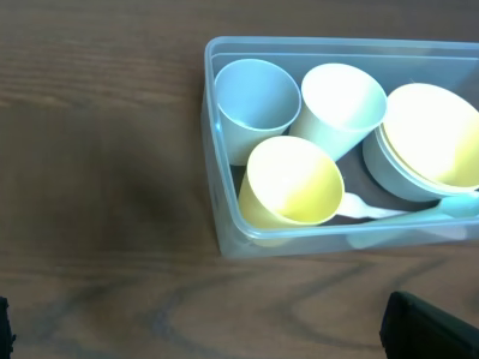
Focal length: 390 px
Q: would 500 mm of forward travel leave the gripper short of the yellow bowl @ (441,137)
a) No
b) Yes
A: a)
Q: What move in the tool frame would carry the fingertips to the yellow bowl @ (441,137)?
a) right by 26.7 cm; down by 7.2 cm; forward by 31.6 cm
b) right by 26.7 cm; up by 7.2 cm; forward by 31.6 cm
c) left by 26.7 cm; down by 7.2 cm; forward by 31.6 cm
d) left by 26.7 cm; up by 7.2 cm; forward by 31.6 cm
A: a)
